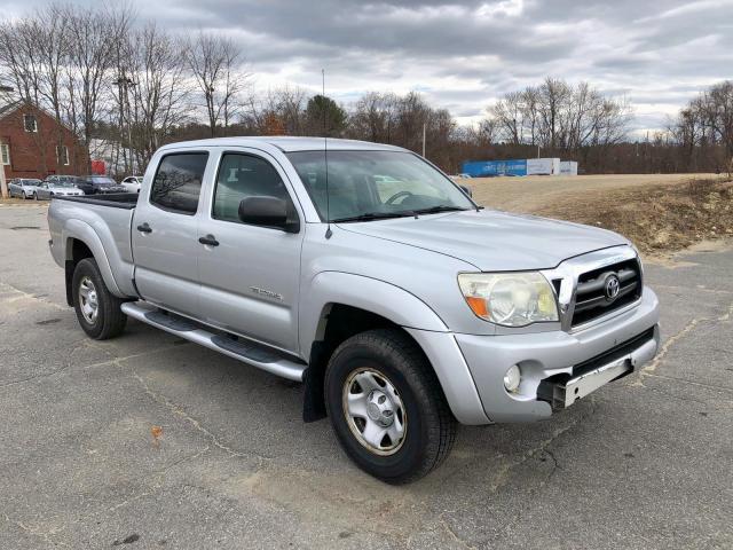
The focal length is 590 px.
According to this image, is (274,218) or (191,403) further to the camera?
(191,403)

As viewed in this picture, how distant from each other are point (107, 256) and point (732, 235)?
12045 mm

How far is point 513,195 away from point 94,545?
66.8 feet

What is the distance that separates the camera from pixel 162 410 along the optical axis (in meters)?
4.20

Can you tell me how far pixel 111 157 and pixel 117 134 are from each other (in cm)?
580

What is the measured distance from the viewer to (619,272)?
10.8 feet

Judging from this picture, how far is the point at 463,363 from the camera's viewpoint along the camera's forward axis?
109 inches

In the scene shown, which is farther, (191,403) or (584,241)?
(191,403)

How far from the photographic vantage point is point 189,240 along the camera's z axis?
431 cm

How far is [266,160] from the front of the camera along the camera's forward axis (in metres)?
3.93

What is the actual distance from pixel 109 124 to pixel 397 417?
147 feet

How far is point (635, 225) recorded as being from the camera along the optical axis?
484 inches

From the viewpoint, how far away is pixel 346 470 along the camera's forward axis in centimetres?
338

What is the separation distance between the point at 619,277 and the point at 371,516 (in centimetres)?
184

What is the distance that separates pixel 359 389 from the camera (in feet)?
10.8

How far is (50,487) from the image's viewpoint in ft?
10.5

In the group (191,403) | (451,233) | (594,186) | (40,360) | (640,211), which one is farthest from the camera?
(594,186)

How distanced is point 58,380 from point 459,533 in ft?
11.8

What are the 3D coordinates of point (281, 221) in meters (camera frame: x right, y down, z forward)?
(-0.50, -0.31, 3.45)

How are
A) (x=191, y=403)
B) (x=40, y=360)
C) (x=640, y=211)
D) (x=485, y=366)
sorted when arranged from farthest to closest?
(x=640, y=211), (x=40, y=360), (x=191, y=403), (x=485, y=366)

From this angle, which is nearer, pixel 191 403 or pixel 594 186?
pixel 191 403

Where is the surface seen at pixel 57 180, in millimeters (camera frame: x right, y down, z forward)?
(-20047, -6137, 38219)

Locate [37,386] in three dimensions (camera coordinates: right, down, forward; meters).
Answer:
(-2.62, 0.89, 4.68)
